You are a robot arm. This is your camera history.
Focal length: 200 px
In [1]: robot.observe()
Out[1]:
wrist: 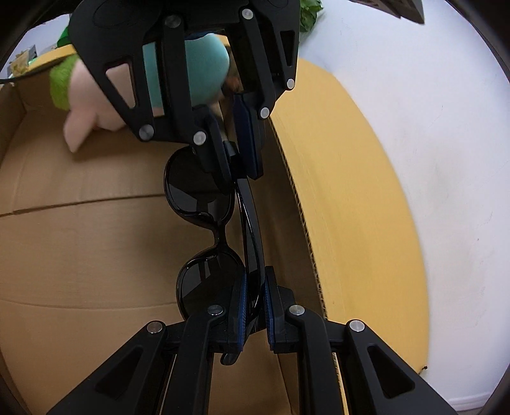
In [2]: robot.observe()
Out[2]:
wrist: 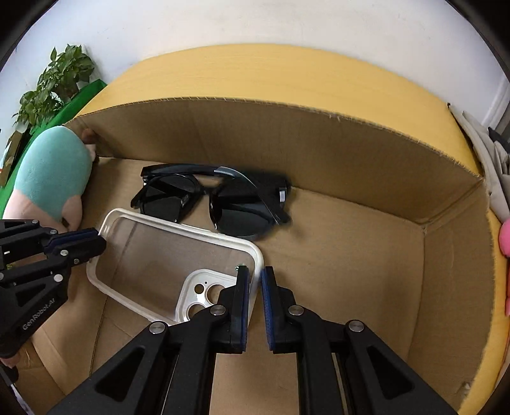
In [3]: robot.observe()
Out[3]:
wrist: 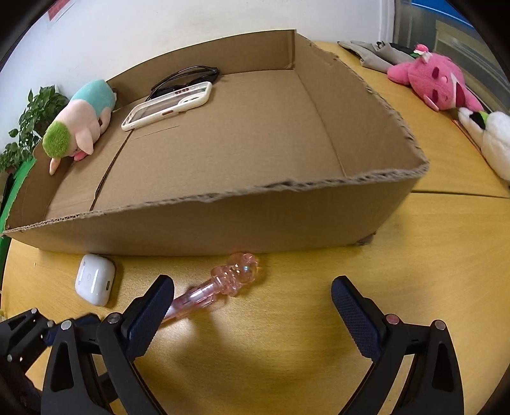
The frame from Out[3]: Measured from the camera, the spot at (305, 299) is 11.1 centimeters away.
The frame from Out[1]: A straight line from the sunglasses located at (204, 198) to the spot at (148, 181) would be 9.5 centimeters long.
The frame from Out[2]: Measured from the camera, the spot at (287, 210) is 15.2 centimeters away.
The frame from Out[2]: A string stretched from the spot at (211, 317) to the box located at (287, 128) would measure 10.7 centimeters.
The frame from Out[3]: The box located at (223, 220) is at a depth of 7.0 centimeters.
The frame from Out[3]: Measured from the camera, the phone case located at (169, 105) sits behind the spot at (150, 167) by 6.7 centimeters.
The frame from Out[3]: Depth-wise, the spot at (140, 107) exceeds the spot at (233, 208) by 20.1 centimeters.
